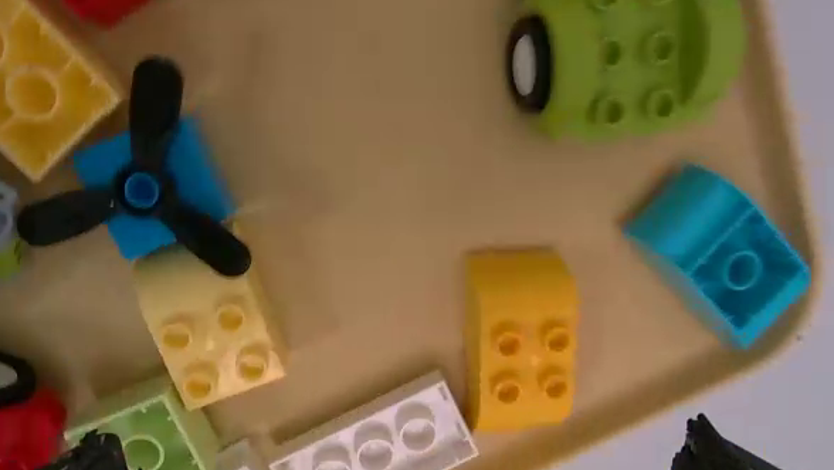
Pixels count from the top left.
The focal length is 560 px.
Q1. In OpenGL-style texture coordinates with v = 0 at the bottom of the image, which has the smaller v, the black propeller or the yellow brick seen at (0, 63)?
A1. The black propeller.

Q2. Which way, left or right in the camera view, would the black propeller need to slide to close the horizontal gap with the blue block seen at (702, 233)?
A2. Right.

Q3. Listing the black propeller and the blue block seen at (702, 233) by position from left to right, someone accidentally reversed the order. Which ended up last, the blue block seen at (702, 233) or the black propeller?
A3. The black propeller.

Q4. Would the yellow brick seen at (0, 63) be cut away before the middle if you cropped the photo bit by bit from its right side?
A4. No.

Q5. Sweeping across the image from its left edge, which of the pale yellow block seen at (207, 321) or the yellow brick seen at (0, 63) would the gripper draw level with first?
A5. The yellow brick.

